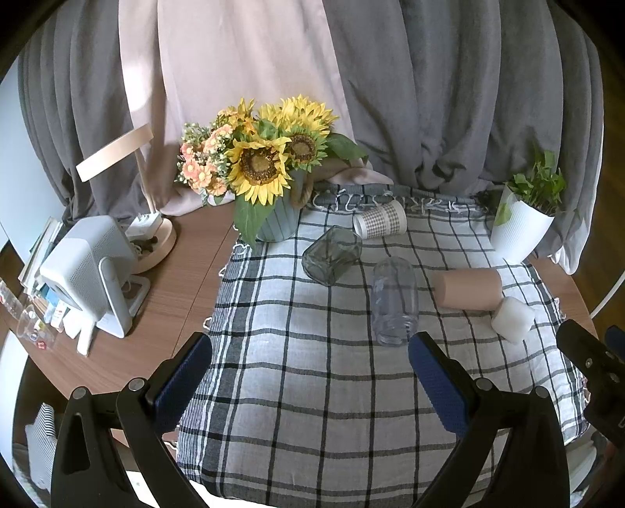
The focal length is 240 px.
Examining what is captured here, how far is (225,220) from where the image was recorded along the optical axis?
1.870 ft

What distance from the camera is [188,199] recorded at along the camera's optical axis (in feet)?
1.988

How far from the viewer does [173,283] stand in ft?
1.412

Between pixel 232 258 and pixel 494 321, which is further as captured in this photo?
pixel 232 258

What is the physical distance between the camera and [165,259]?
1.574ft

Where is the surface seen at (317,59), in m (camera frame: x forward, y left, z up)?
(0.341, -0.015, 0.404)

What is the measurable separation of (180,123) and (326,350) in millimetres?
558

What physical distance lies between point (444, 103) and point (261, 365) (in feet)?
1.998

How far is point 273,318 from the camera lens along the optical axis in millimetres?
362

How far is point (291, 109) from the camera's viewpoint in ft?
1.118

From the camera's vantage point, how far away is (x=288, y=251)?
46.9 cm

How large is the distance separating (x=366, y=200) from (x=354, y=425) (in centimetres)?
46.8

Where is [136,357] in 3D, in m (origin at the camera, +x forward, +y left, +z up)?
(0.314, 0.302, -0.159)

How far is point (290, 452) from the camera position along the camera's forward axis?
22.7cm

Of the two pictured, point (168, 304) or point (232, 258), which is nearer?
point (168, 304)

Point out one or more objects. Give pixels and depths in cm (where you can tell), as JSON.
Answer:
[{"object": "checked cloth", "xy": [313, 390], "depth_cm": 28.4}, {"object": "pink cup", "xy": [467, 288], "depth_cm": 31.6}, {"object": "checked paper cup", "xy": [380, 220], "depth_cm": 44.6}, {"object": "sunflower vase", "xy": [275, 218]}, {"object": "clear plastic cup", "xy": [393, 301]}, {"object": "white cup", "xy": [513, 319], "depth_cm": 27.0}]

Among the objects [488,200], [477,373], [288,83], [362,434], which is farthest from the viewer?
[488,200]

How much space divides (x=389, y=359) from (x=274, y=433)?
0.186 metres
